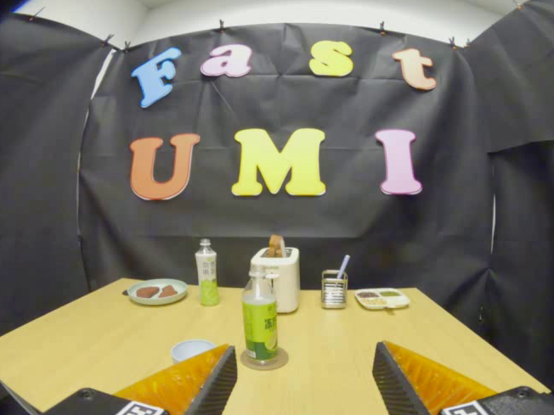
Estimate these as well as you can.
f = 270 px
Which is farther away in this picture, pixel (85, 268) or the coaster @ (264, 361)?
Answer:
pixel (85, 268)
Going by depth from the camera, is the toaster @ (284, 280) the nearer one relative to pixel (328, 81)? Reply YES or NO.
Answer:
YES
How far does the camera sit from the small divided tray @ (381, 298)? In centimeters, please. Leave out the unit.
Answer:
75.4
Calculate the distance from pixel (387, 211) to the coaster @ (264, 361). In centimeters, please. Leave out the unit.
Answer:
76.6
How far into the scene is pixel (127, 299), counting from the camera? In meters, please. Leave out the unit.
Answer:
0.766
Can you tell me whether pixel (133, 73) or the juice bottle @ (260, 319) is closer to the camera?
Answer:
juice bottle @ (260, 319)
